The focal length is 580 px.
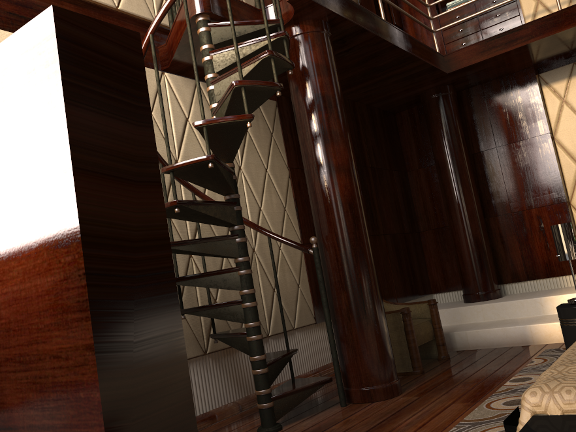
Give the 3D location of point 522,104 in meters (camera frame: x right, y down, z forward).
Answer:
(2.08, -0.99, 5.13)

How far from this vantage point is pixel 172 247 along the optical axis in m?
2.83

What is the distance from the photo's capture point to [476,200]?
5.10m

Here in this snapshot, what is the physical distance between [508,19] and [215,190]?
379cm

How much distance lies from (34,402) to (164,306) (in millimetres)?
438

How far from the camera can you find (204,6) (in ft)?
10.2

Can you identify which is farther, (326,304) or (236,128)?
(326,304)

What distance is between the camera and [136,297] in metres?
1.59

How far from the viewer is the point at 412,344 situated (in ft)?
12.3

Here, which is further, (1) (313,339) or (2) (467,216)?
(2) (467,216)

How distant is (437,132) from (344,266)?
2.43m

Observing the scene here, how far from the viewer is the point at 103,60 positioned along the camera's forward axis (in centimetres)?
167

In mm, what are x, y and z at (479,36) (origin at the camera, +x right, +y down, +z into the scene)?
(1818, -1713, 5498)

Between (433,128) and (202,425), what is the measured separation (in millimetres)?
3315

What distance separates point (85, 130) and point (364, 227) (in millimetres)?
2033

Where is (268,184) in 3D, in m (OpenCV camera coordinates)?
(-0.15, -0.23, 4.27)

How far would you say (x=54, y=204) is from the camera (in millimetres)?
1556

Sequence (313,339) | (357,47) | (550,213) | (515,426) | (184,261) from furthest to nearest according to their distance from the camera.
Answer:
(550,213)
(313,339)
(357,47)
(184,261)
(515,426)

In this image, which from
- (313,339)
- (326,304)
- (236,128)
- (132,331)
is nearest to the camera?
(132,331)

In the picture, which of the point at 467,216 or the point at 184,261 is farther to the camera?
the point at 467,216

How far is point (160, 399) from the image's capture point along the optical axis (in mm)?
1587

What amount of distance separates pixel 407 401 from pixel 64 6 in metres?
2.86

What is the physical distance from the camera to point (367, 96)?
5095mm
